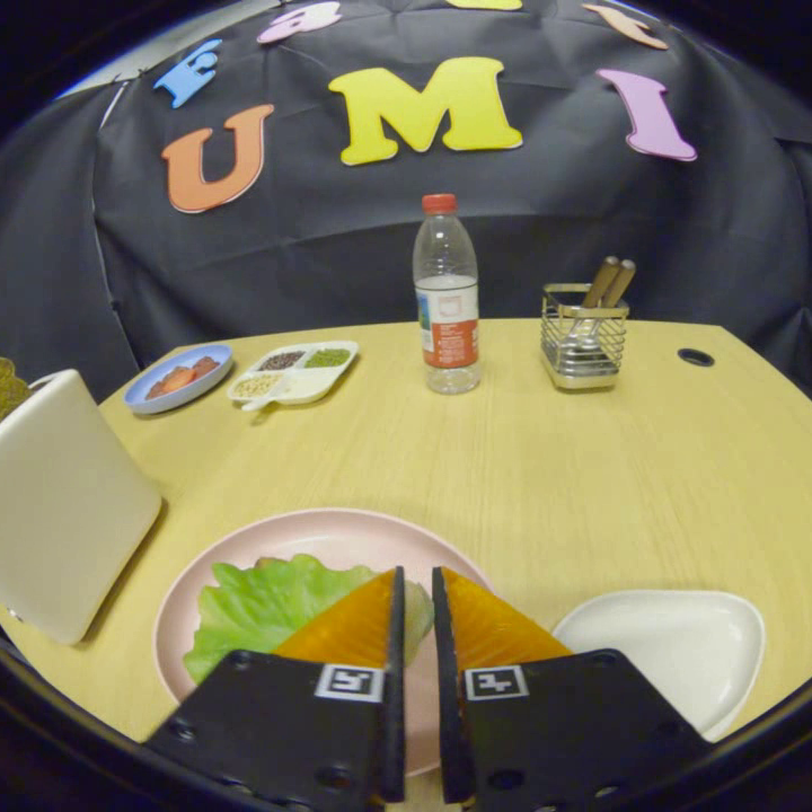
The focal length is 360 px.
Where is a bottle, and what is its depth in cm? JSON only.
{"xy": [444, 257], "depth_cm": 30.7}
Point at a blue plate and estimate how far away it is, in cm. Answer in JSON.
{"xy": [213, 351], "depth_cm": 55.5}
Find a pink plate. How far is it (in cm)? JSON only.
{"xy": [349, 537], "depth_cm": 22.1}
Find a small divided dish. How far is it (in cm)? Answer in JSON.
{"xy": [279, 379], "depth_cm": 44.4}
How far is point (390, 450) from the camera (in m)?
0.321
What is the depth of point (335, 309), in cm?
71.9
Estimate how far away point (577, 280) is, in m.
0.630
